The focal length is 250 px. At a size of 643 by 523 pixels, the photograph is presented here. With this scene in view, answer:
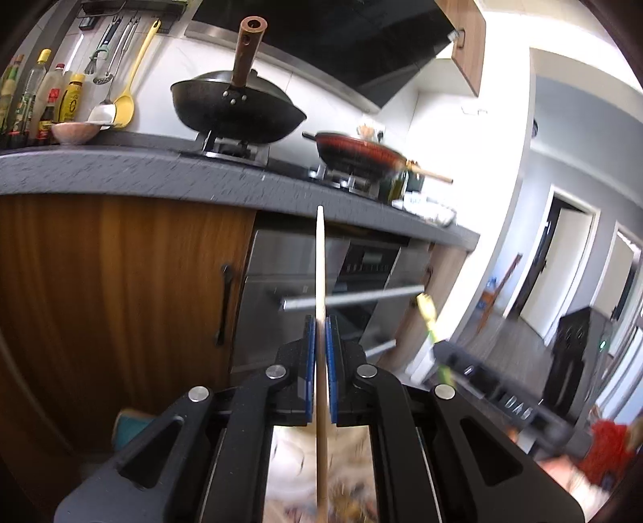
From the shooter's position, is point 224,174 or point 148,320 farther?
point 148,320

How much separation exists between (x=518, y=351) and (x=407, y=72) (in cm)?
274.4

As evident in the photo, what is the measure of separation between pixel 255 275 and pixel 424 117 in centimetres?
134.5

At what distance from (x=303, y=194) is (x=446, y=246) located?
2.211 ft

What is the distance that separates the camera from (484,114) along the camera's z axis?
2.846 ft

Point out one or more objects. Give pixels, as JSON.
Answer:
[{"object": "chopstick", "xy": [320, 274]}]

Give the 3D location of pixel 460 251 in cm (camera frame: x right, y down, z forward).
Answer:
(61.3, -5.3, 94.5)

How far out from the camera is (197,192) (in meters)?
0.250

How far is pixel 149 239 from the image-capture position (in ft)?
0.849

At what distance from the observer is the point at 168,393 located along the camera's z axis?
369mm

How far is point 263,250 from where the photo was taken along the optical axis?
373 mm

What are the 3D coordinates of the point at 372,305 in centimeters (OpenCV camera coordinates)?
(14.4, 11.0, 64.7)

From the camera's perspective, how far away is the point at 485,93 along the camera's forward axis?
83.1 centimetres

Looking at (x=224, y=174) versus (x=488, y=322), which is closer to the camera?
(x=224, y=174)

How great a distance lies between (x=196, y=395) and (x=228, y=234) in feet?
0.942

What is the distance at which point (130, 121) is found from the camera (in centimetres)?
50.8

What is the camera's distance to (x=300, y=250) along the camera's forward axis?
1.369ft

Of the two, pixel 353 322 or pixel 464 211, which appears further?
pixel 464 211
